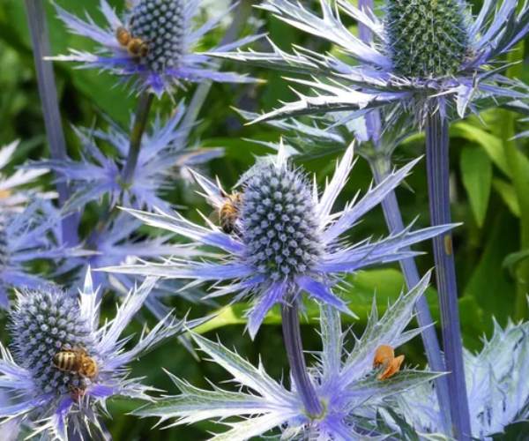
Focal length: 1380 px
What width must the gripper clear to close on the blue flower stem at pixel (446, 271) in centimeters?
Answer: 0.5cm
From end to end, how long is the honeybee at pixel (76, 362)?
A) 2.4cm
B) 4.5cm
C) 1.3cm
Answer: C
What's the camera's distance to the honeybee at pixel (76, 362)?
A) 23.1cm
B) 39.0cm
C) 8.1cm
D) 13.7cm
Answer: B
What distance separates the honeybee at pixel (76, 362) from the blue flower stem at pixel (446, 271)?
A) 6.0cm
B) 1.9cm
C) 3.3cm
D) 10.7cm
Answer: D
